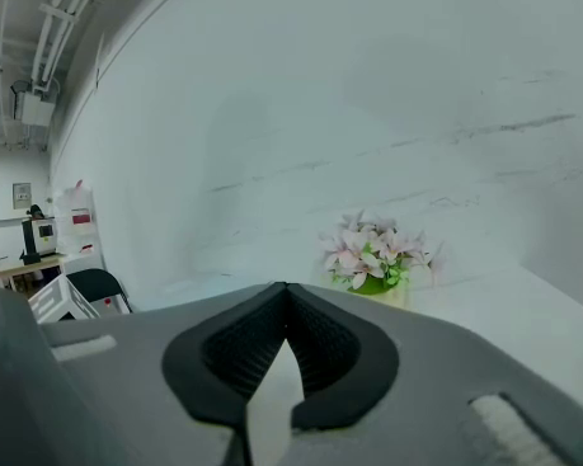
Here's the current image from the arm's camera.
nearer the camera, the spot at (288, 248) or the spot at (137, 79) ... the spot at (288, 248)
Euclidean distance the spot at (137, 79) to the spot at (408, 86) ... 42.7 inches
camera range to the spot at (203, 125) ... 18.9 inches
